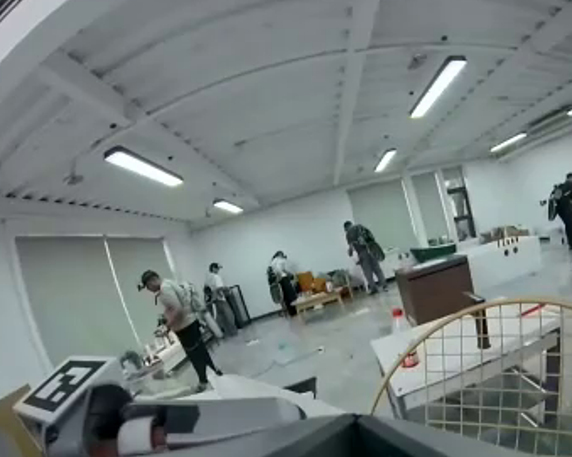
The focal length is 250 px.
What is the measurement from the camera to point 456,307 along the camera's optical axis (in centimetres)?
225.9

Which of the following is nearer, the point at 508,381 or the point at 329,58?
the point at 508,381

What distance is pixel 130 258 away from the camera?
4.71m

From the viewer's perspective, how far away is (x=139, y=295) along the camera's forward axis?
4.57m

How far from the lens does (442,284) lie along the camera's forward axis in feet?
7.59

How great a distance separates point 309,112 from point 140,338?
14.444 feet

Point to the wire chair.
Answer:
(540,388)

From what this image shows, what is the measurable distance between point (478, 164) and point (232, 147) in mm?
4638

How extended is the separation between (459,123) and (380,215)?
2.32 meters

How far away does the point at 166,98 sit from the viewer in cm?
226.2

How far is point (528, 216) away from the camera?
12.751ft

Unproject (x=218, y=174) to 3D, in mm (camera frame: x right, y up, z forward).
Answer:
(-1052, 847, 4175)

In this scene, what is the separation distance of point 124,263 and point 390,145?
536.8cm

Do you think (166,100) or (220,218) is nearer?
(166,100)

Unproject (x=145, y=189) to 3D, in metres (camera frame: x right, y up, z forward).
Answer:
(-2.169, 0.655, 4.032)

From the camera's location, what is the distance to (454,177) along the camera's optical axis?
4567 mm

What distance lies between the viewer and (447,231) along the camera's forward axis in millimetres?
4532

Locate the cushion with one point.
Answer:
(235, 407)

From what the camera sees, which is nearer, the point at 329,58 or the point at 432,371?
the point at 432,371
